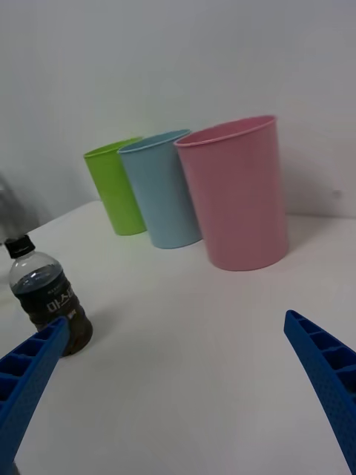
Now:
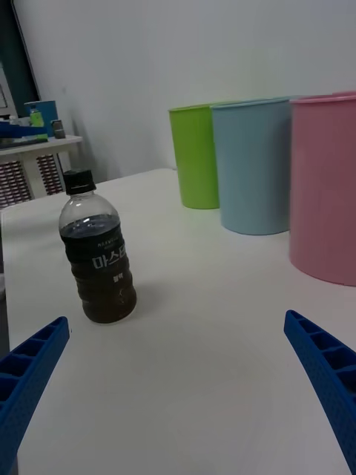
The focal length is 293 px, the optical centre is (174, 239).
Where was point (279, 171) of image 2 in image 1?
[184, 192]
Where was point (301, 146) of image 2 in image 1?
[190, 176]
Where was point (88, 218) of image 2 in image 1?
[34, 272]
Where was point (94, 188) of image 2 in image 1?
[34, 247]
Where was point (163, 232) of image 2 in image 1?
[103, 264]
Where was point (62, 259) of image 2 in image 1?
[17, 311]
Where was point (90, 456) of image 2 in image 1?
[82, 455]
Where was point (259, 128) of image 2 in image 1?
[159, 163]
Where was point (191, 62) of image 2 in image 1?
[94, 107]
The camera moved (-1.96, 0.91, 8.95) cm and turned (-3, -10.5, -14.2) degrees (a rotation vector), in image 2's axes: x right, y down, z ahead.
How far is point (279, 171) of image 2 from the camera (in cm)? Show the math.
Same point in image 1: (184, 192)
Lens distortion: small
Without the rotation = (184, 192) rotated by (3, 10.5, 14.2) degrees = (252, 186)
Shift in x = 252 - 279 = -27 px
Pixels from centre = 252 - 174 = 78 px
Depth = (focal length * move right - pixels from centre * move ahead) / shift = (293 * (-1.96) - 78 * 8.95) / (-27) = (-574.28 - 698.1) / (-27) = -1272.38 / (-27) = 47.1 cm
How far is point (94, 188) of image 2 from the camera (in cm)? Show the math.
Same point in image 1: (34, 247)
Lens distortion: small
Without the rotation = (34, 247) rotated by (3, 10.5, 14.2) degrees = (98, 206)
Shift in y = 206 - 188 = 18 px
Pixels from centre = 206 - 239 = -33 px
Depth = (focal length * move down - pixels from centre * move ahead) / shift = (293 * 0.91 - (-33) * 8.95) / 18 = (266.63 - (-295.35)) / 18 = 561.98 / 18 = 31.2 cm
